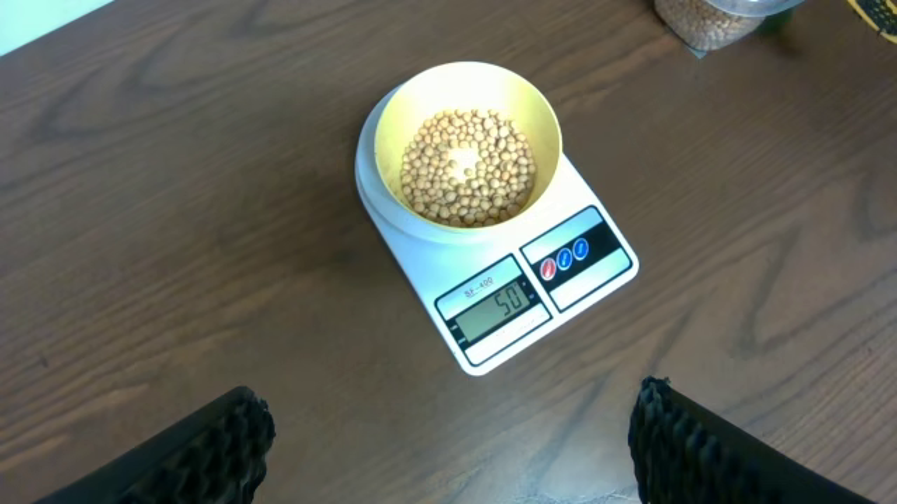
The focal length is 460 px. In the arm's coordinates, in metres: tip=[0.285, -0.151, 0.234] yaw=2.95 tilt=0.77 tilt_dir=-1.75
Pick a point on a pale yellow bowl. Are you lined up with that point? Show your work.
Pale yellow bowl: at (466, 84)
Spot straight below the gripper: (453, 406)
Error right in the picture ≈ 0.008 m
Error up in the picture ≈ 0.211 m
Picture right, in the arm's axes = (cos(yaw), sin(yaw)) = (cos(2.95), sin(2.95)) = (-0.982, 0.190)
Picture up, in the arm's axes = (-sin(yaw), cos(yaw)) = (-0.190, -0.982)
Move = error right × picture right + error up × picture up = 0.008 × (-0.982, 0.190) + 0.211 × (-0.190, -0.982) = (-0.048, -0.206) m
Goal = tip + move = (0.285, -0.151) + (-0.048, -0.206) = (0.237, -0.357) m
Length of the move = √((-0.048)² + (-0.206)²) = 0.212 m
Lined up (within 0.02 m)? 0.212 ≥ 0.02, so no
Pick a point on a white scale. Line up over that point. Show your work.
White scale: at (502, 286)
Spot straight below the gripper: (453, 406)
Error right in the picture ≈ 0.034 m
Error up in the picture ≈ 0.082 m
Picture right, in the arm's axes = (cos(yaw), sin(yaw)) = (cos(2.95), sin(2.95)) = (-0.982, 0.190)
Picture up, in the arm's axes = (-sin(yaw), cos(yaw)) = (-0.190, -0.982)
Move = error right × picture right + error up × picture up = 0.034 × (-0.982, 0.190) + 0.082 × (-0.190, -0.982) = (-0.049, -0.074) m
Goal = tip + move = (0.285, -0.151) + (-0.049, -0.074) = (0.236, -0.225) m
Length of the move = √((-0.049)² + (-0.074)²) = 0.089 m
Lined up to begin with (within 0.02 m)? 0.089 ≥ 0.02, so no
